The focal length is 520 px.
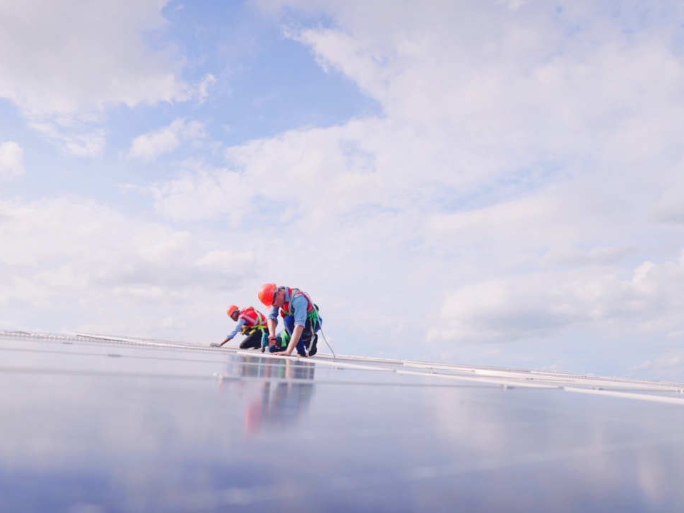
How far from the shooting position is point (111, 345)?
1111 centimetres

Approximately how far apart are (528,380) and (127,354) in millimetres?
6040

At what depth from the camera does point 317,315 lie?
11.5m

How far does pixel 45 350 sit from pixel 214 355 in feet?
9.35

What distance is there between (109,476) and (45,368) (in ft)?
10.9

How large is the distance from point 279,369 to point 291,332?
534 centimetres

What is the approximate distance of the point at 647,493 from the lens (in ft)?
5.41

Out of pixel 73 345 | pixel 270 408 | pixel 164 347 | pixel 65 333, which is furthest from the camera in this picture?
pixel 65 333

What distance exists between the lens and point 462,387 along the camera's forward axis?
5198 millimetres

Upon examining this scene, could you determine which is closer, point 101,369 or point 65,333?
point 101,369

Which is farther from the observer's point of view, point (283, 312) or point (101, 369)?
point (283, 312)

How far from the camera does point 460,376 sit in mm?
7719

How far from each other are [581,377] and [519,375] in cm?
460

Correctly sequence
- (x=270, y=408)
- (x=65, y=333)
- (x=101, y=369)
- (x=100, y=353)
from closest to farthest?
1. (x=270, y=408)
2. (x=101, y=369)
3. (x=100, y=353)
4. (x=65, y=333)

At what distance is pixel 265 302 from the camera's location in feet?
34.4

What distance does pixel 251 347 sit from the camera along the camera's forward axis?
49.4ft

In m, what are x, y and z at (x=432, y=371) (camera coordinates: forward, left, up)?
(9.41, -1.66, -2.10)

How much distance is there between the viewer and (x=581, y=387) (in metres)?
6.66

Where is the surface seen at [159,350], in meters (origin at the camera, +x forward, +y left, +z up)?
(9.66, 3.39, -1.75)

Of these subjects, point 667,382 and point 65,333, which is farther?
point 65,333

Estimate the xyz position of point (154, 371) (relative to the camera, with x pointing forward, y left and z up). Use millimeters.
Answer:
(4707, 1696, -1040)

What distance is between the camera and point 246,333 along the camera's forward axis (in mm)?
14183

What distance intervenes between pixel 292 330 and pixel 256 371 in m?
5.96
